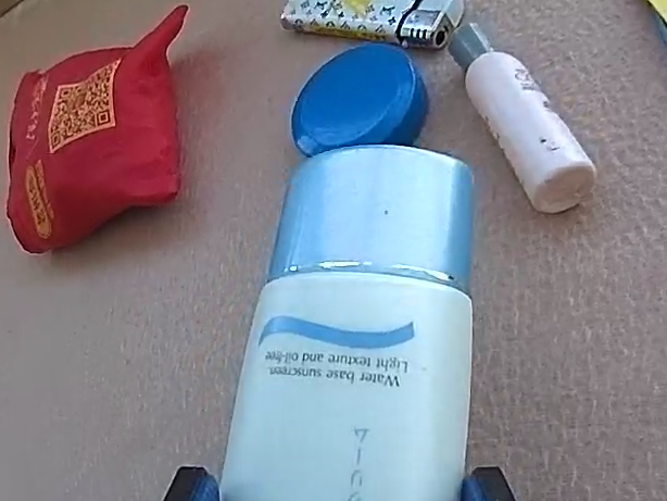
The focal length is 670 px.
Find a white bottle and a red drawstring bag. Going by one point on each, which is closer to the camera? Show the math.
White bottle: at (353, 393), depth ≈ 11.8 cm
Red drawstring bag: at (93, 148), depth ≈ 25.5 cm
Depths: 11.8 < 25.5
Answer: white bottle
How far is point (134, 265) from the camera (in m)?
0.274
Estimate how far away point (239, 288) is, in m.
0.237
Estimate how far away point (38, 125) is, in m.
0.272
